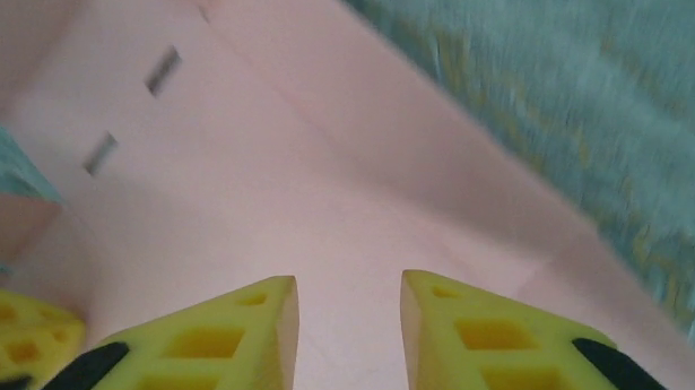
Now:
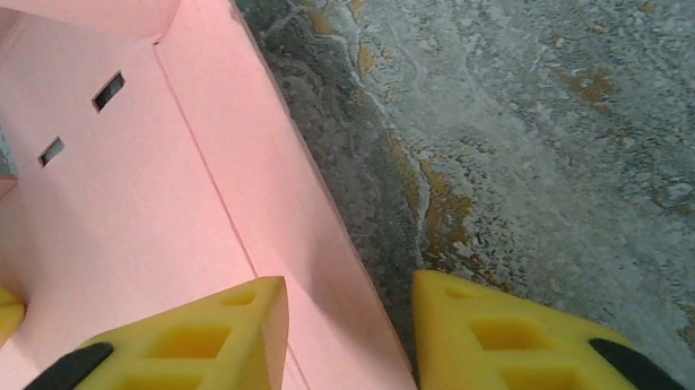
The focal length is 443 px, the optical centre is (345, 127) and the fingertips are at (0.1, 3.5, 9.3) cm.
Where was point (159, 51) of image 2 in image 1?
[215, 14]
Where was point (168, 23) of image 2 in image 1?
out of view
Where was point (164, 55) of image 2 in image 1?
[221, 18]
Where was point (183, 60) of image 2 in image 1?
[245, 18]
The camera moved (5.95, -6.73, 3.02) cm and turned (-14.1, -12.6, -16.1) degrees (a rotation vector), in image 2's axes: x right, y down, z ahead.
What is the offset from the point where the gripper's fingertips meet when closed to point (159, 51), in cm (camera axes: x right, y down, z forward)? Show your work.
In image 1: (215, 14)
Lens distortion: small
Corrected for the turn = (215, 14) rotated by (14.1, 12.6, 16.1) degrees = (362, -127)
Shift in x = 362 - 159 = 203 px
Pixels from centre = 362 - 345 = 17 px
Depth = (focal length * move right - pixels from centre * move ahead) / shift = (443 * 5.95 - 17 * 3.02) / 203 = (2635.85 - 51.34) / 203 = 2584.51 / 203 = 12.7 cm
Right of the camera = (x - centre x) * depth / focal length = (159 - 345) * 12.7 / 443 = -5.3 cm
Down from the camera = (y - centre y) * depth / focal length = (51 - 127) * 12.7 / 443 = -2.2 cm
From the fingertips = (right, down, depth) - fingertips = (-5.3, -2.2, 12.7) - (0.1, 3.5, 9.3) = (-5.4, -5.7, 3.4) cm
Would the fingertips close on that exact spot? no
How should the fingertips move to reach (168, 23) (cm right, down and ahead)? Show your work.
In image 1: out of view, so can't triangulate
Depth by eye ~ 11.8 cm
Right of the camera = (x - centre x) * depth / focal length = (168 - 345) * 11.8 / 443 = -4.7 cm
Down from the camera = (y - centre y) * depth / focal length = (23 - 127) * 11.8 / 443 = -2.8 cm
From the fingertips = (right, down, depth) - fingertips = (-4.7, -2.8, 11.8) - (0.1, 3.5, 9.3) = (-4.8, -6.3, 2.5) cm
Would the fingertips close on that exact spot? no
